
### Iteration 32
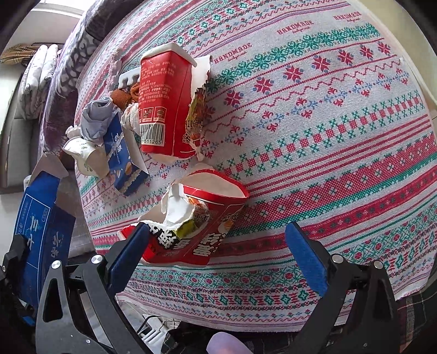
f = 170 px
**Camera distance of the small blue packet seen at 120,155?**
181mm


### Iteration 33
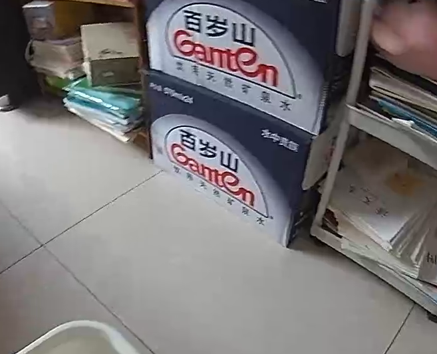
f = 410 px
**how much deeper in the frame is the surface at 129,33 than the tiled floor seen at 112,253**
186mm

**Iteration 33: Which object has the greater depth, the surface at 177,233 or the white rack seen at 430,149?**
The surface at 177,233

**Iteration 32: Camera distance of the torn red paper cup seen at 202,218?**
102mm

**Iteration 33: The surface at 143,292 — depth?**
646mm

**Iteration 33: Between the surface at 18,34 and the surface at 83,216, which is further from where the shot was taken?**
The surface at 18,34

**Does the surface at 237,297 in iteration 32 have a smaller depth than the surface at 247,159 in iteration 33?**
Yes

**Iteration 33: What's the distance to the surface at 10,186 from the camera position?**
842mm

